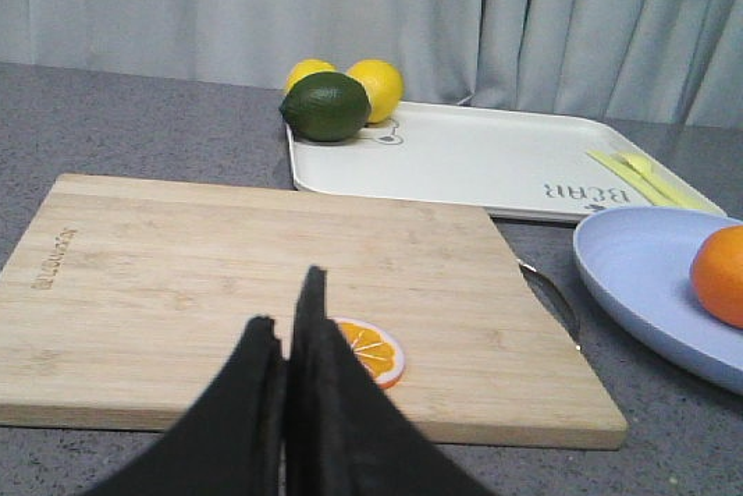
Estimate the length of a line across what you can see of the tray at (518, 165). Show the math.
Physical size ≈ 32.6 cm
Edges: (288, 144), (611, 173)
Size in the image = √((611 - 288)² + (173 - 144)²) = 324 px
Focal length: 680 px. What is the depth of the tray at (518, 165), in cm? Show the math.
Depth = focal length · physical size / size in the image = 680 · 32.6 / 324 = 68.4 cm
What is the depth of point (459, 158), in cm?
68.3
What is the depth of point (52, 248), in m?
0.420
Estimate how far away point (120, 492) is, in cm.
6.6
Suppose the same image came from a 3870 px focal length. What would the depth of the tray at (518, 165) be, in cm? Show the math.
Depth = focal length · physical size / size in the image = 3870 · 32.6 / 324 = 389.4 cm
